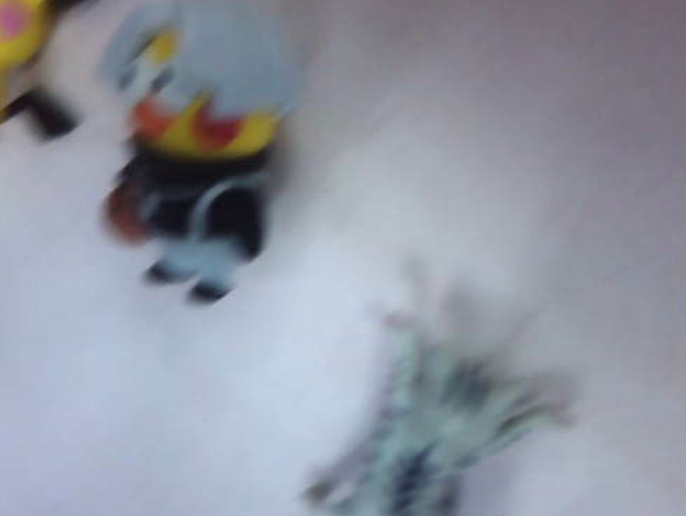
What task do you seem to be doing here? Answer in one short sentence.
You may be picking up or sorting small objects on a pale surface, but the photo doesn't make the task certain.
Report the depth value at the spot at 636,441. In millimetres, please.
131 mm
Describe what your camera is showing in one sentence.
A blurry view of a pale surface with a cartoon-like figure in grey, yellow, red and black, a pale greenish object with spread-out strands, and part of a yellow item at the upper left edge.
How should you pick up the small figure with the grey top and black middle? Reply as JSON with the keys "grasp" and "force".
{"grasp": "close the jaws across the sides of its black middle section", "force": "gentle"}
